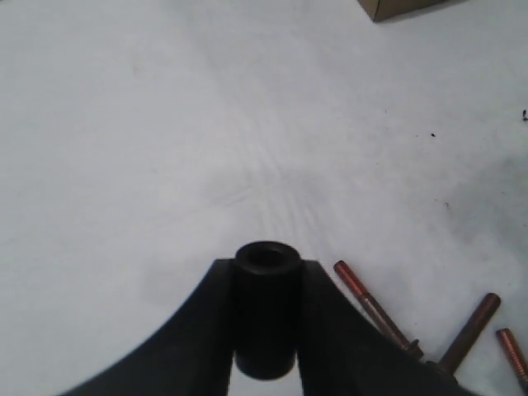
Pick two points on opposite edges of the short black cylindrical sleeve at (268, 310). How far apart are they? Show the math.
True span ≈ 3.8 cm
Opposite edges: (268, 241), (268, 379)
Span in the image = 379 − 241 = 138 px
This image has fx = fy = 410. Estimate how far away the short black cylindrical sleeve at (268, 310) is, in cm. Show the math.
Depth = focal length × true span / span in the image = 410 × 3.8 / 138 = 11.3 cm
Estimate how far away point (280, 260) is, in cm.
11.4
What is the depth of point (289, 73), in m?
0.367
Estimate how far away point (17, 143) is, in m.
0.336
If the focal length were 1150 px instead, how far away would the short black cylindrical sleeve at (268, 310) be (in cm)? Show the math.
Depth = focal length × true span / span in the image = 1150 × 3.8 / 138 = 31.7 cm
